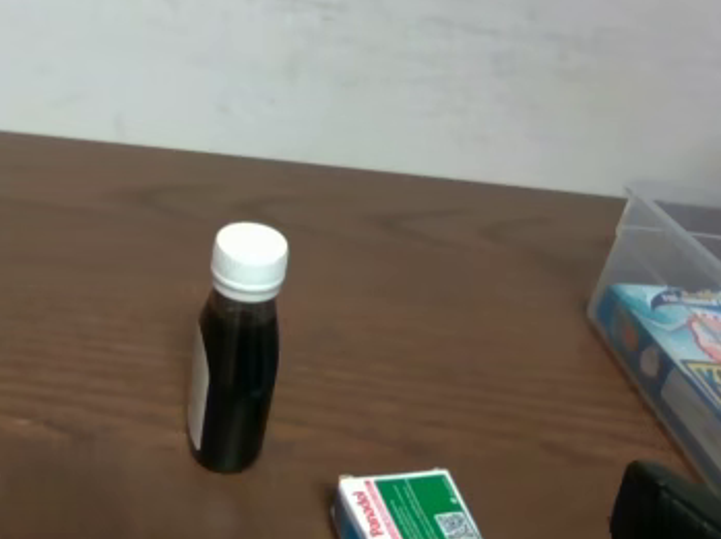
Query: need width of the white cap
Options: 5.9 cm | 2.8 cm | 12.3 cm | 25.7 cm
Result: 2.8 cm
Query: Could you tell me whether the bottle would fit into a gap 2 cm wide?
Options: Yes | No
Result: No
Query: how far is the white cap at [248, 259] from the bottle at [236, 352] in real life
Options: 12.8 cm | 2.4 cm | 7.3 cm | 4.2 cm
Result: 4.2 cm
